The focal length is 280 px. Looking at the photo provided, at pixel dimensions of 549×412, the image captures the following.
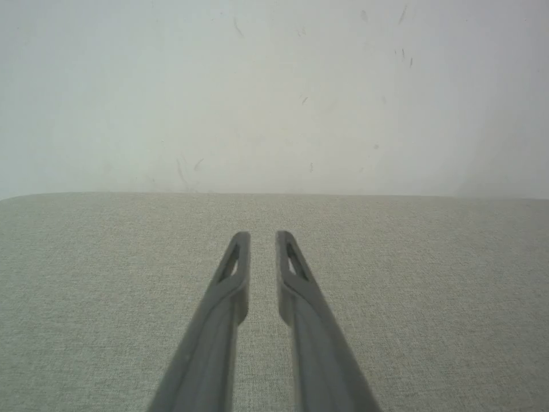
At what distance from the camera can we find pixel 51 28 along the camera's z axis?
16.59 inches

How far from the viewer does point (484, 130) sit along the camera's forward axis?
0.561 meters

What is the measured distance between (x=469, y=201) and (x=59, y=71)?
2.235ft

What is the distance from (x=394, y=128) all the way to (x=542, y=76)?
11.63 inches

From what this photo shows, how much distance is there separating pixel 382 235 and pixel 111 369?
277 mm

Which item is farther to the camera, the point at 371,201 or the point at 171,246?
the point at 371,201

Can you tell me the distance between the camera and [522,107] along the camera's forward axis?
54.0 centimetres

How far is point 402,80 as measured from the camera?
1.636 feet

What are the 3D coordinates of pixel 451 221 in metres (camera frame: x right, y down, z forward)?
(0.218, 0.019, 0.346)

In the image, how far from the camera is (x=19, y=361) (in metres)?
0.184

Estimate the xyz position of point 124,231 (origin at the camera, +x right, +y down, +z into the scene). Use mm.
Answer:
(-175, 30, 327)

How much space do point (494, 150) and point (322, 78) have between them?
16.23 inches

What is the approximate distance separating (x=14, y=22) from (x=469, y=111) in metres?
0.810

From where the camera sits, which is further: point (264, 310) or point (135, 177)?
point (135, 177)

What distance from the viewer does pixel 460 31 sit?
45.8cm

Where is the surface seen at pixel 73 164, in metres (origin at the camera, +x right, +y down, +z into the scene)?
(-0.404, -0.083, 0.553)

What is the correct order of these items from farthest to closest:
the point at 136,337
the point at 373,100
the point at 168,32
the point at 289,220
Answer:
the point at 373,100 → the point at 168,32 → the point at 289,220 → the point at 136,337

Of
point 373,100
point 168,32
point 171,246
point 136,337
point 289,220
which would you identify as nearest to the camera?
point 136,337

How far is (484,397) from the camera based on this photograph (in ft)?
0.576

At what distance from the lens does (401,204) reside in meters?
0.380

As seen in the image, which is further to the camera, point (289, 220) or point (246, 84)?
point (246, 84)

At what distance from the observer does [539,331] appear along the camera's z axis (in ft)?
0.706

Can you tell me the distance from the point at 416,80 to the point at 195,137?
0.420 m
